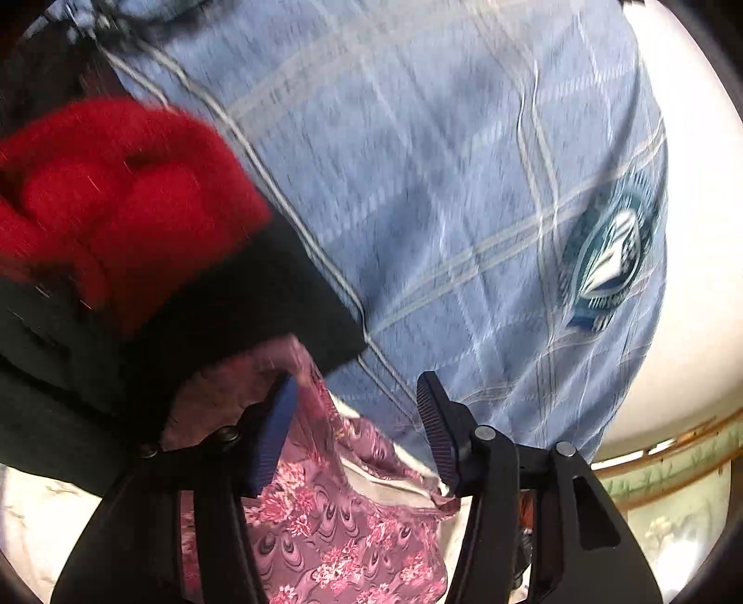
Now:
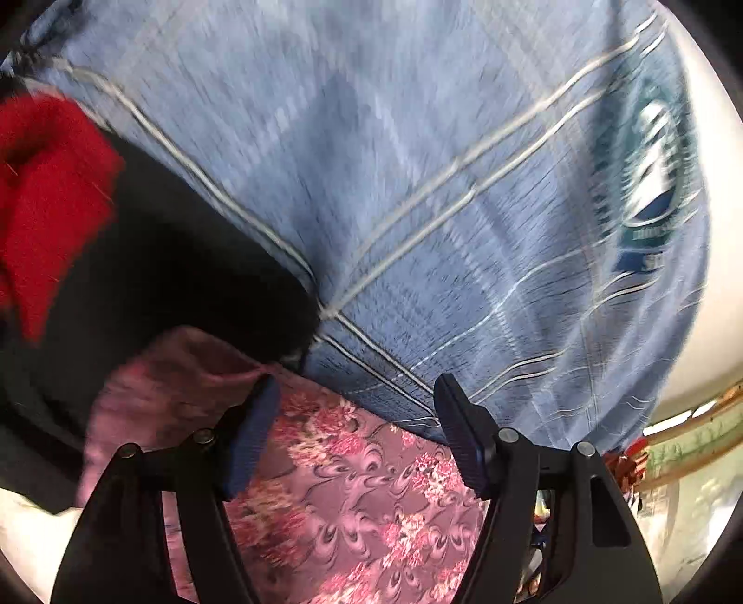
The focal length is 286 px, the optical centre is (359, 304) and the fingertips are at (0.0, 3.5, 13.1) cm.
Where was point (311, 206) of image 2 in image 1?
[378, 268]
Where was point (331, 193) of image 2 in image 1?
[397, 264]
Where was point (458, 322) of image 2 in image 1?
[447, 353]
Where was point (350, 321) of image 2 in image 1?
[376, 344]
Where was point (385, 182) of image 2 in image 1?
[427, 259]
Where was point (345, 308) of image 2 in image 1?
[376, 335]
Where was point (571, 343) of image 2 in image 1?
[527, 378]
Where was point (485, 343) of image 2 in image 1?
[462, 370]
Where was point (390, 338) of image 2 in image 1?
[399, 359]
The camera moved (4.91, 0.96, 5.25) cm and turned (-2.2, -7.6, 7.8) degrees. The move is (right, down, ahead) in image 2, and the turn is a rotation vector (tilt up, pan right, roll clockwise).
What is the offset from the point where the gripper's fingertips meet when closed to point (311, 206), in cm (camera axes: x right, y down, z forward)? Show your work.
Match in image 1: (378, 268)
Lens distortion: small
Without the rotation = (378, 268) rotated by (2.2, 7.6, -7.8) degrees = (411, 251)
Parallax in x = 411 − 311 = 100 px
Pixels from centre = 411 − 359 = 52 px
Depth = (focal length × move right − pixels from centre × move ahead) / parallax = (286 × 4.91 − 52 × 5.25) / 100 = (1404.26 − 273) / 100 = 1131.26 / 100 = 11.3 cm
Right of the camera ≈ -2.0 cm
Down from the camera ≈ -4.1 cm
From the fingertips = (right, down, depth) − fingertips = (-2.0, -4.1, 11.3) − (0.0, 3.5, 13.1) = (-2.0, -7.6, -1.8) cm
Between the fingers? no
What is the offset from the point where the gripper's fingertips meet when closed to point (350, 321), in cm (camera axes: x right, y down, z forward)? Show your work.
Match in image 1: (376, 344)
Lens distortion: small
Without the rotation = (376, 344) rotated by (2.2, 7.6, -7.8) degrees = (419, 328)
Parallax in x = 419 − 350 = 69 px
Pixels from centre = 419 − 359 = 60 px
Depth = (focal length × move right − pixels from centre × move ahead) / parallax = (286 × 4.91 − 60 × 5.25) / 69 = (1404.26 − 315) / 69 = 1089.26 / 69 = 15.8 cm
Right of the camera = (x − centre x) × depth / focal length = (350 − 359) × 15.8 / 286 = -0.5 cm
Down from the camera = (y − centre y) × depth / focal length = (321 − 304) × 15.8 / 286 = 0.9 cm
From the fingertips = (right, down, depth) − fingertips = (-0.5, 0.9, 15.8) − (0.0, 3.5, 13.1) = (-0.5, -2.6, 2.7) cm
Between the fingers? no
